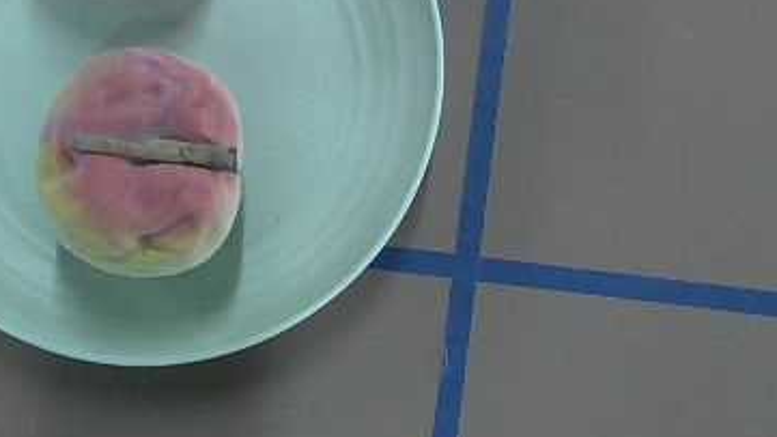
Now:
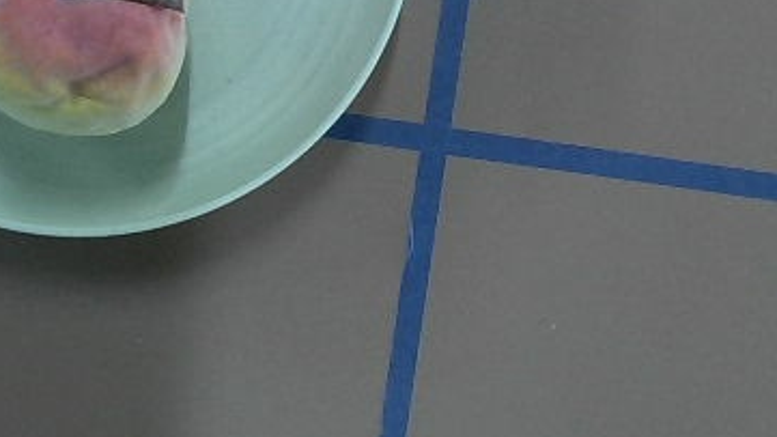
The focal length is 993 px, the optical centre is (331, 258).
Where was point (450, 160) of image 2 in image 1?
[480, 286]
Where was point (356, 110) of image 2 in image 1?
[394, 244]
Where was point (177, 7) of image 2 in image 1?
[232, 169]
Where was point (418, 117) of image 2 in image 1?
[450, 248]
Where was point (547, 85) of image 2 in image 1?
[567, 216]
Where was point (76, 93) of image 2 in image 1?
[145, 246]
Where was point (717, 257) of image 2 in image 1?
[732, 372]
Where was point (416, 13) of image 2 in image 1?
[445, 156]
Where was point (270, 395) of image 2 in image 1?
out of view
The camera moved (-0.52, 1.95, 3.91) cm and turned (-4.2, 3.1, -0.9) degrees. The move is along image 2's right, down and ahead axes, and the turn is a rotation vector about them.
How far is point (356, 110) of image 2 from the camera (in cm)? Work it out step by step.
In image 1: (394, 244)
Lens distortion: small
Corrected for the turn = (394, 244) rotated by (4.2, -3.1, 0.9) degrees = (341, 172)
Disparity in y = 172 - 110 = 62 px
Pixels from centre = 172 - 258 = -86 px
Depth = (focal length * move down - pixels from centre * move ahead) / disparity = (993 * 1.95 - (-86) * 3.91) / 62 = (1936.35 - (-336.26)) / 62 = 2272.61 / 62 = 36.7 cm
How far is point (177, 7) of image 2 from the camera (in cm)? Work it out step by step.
In image 1: (232, 169)
Lens distortion: small
Corrected for the turn = (232, 169) rotated by (4.2, -3.1, 0.9) degrees = (178, 92)
Disparity in y = 92 - 7 = 85 px
Pixels from centre = 92 - 258 = -166 px
Depth = (focal length * move down - pixels from centre * move ahead) / disparity = (993 * 1.95 - (-166) * 3.91) / 85 = (1936.35 - (-649.06)) / 85 = 2585.41 / 85 = 30.4 cm
